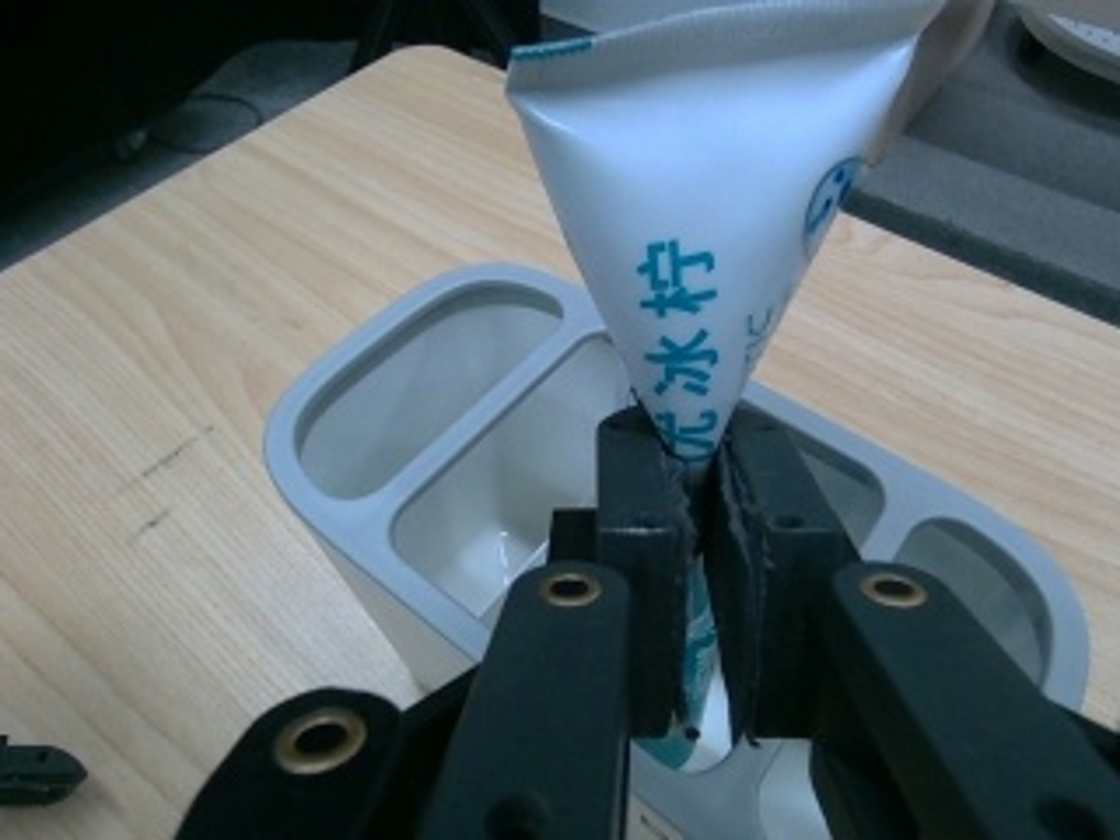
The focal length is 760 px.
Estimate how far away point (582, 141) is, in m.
0.075
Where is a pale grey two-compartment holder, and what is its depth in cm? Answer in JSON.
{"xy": [488, 323], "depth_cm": 18.4}
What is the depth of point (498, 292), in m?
0.180
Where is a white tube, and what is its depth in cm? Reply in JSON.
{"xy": [705, 113], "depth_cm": 7.3}
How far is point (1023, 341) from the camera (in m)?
0.320
